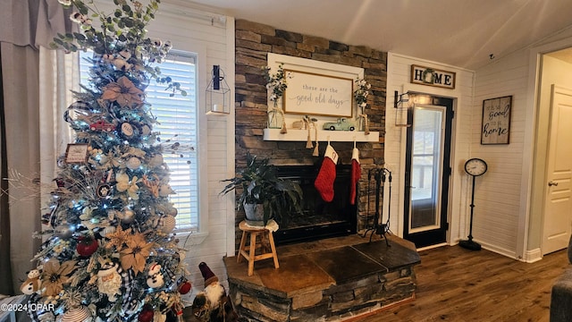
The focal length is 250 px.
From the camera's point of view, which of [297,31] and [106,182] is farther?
[297,31]

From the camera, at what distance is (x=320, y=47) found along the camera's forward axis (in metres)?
2.60

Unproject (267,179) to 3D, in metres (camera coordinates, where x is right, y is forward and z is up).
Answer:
(-0.15, 2.00, -0.15)

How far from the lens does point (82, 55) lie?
184 cm

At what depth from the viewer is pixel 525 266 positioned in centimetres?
297

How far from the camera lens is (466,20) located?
8.20 feet

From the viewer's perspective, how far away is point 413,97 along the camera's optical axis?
321 centimetres

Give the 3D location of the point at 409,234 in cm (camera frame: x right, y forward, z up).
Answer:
(167, 332, -100)

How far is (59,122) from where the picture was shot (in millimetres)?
1760

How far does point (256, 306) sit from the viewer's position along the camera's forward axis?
1896 mm

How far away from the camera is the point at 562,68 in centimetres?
314

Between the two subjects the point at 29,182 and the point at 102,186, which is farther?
the point at 29,182

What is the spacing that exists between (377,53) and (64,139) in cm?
311

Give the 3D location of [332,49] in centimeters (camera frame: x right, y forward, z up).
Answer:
(50, 266, 120)

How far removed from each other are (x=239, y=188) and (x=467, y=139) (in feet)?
11.1

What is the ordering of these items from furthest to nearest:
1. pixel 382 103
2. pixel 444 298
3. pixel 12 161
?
pixel 382 103, pixel 444 298, pixel 12 161

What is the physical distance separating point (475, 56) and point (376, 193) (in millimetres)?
2266

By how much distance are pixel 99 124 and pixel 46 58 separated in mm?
905

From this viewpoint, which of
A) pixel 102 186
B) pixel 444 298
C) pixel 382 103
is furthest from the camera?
pixel 382 103

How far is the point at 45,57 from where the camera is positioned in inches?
66.4

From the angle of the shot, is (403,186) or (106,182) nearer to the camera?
(106,182)

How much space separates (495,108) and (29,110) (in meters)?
4.91

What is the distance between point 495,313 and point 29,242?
369cm
